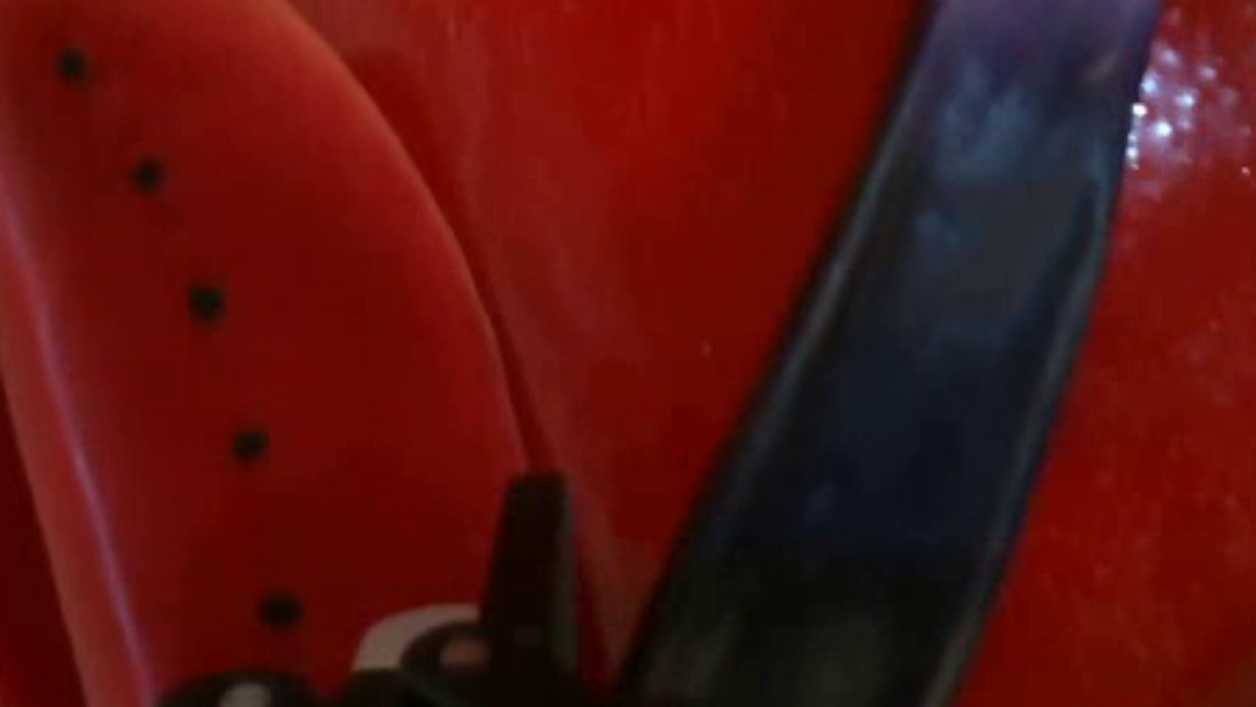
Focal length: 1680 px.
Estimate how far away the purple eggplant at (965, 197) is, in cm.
20.5
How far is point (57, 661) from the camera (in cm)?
23.5
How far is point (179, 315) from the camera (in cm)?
19.2
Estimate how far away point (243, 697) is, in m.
0.123
